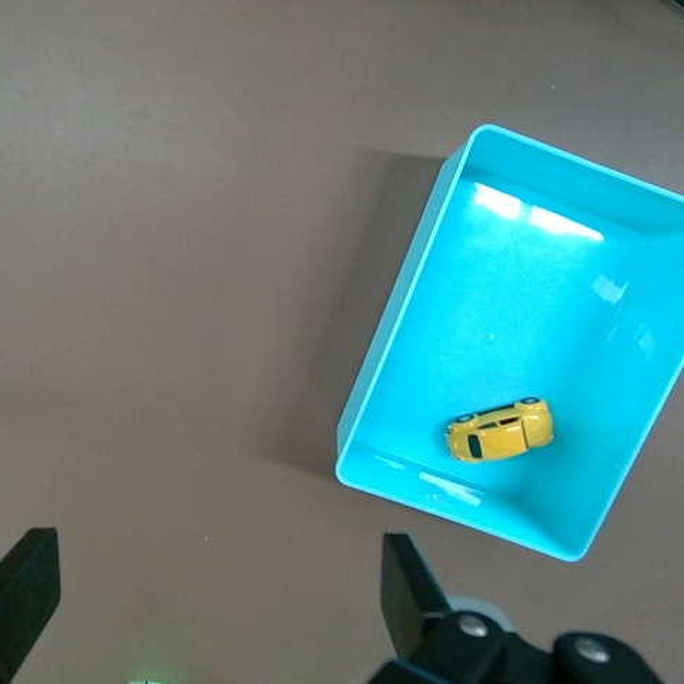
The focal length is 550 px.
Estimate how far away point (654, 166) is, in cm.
52.3
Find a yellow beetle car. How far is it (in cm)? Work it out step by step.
Pixel: (500, 433)
Opposite edges: (449, 446), (551, 418)
Apparent size = √((551 - 449)² + (446 - 418)²) = 106 px
Actual size ≈ 10.1 cm
Depth = focal length · actual size / apparent size = 550 · 10.1 / 106 = 52.4 cm
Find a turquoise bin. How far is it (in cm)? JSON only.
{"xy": [557, 277], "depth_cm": 54.3}
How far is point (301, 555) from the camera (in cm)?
60.5
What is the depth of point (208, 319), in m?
0.563
